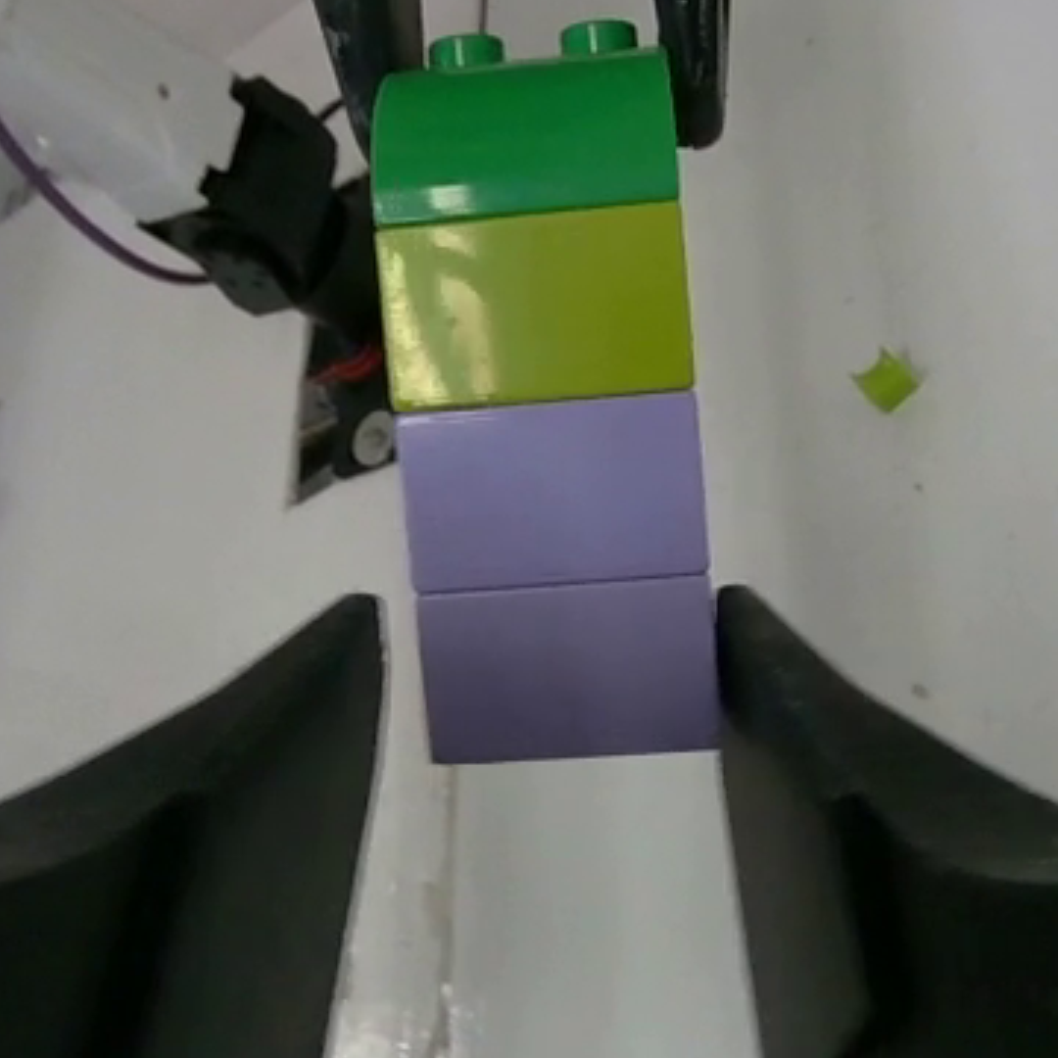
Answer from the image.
**Is the lavender brick @ (553, 671) wider than a width of 3.5 cm?**
no

**On the screen, to get to the green plastic brick @ (480, 136), which vertical direction does the lavender brick @ (553, 671) need to take?**
up

